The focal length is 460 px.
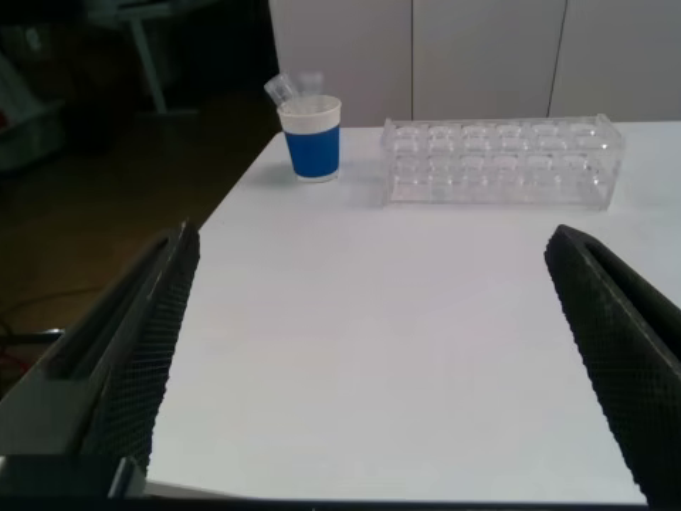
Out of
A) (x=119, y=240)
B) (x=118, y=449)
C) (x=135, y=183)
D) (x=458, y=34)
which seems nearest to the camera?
(x=118, y=449)

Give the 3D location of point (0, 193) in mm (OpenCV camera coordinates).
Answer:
(-1936, -352, 2548)

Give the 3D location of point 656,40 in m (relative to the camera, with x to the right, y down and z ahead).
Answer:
(0.727, -0.495, 1.062)

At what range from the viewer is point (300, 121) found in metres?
0.535

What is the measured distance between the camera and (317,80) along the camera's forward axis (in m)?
0.556

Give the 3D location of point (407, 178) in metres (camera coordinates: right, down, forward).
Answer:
(0.074, -0.084, 0.503)

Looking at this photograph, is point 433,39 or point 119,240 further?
point 119,240

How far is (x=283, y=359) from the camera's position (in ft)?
1.141

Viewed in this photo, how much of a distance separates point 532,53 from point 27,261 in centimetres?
208.5

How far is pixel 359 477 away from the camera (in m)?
0.267

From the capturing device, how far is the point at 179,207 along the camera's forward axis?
220.2 centimetres

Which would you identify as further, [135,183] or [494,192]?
[135,183]

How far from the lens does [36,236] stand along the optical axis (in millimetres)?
2114

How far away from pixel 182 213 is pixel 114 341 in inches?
86.95

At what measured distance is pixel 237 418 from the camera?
30.9 centimetres

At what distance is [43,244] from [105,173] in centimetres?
72.6

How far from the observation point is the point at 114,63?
3.173m

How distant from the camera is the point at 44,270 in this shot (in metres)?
1.877

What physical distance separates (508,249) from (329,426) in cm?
24.6

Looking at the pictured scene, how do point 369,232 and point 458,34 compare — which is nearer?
point 369,232

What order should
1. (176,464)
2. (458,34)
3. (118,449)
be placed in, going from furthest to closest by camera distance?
(458,34) > (176,464) > (118,449)

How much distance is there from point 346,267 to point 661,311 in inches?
13.82

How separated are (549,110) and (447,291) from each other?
1.172 metres
